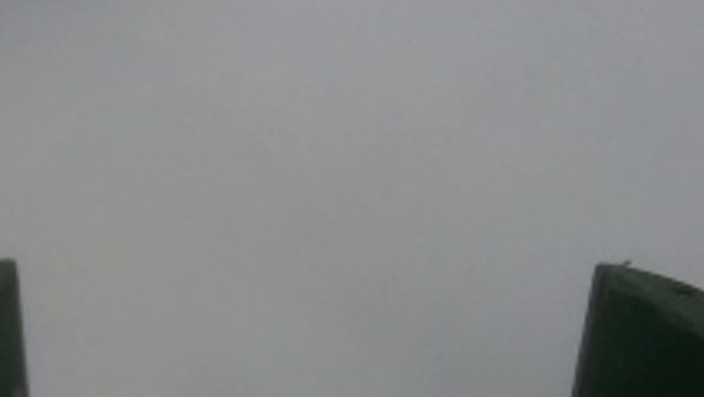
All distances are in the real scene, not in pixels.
A straight line from the point at (163, 276) to the point at (434, 173) would be 10.3 cm long.
The point at (256, 147) appears at a camera distance of 27.0 cm.
Looking at the point at (352, 167) and the point at (163, 276), what sits nearer the lens is the point at (163, 276).
The camera sees the point at (434, 173) at a depth of 26.4 cm.
The camera is separated from the point at (404, 263) by 23.2 cm.
The camera sees the point at (173, 193) at a depth of 24.9 cm.
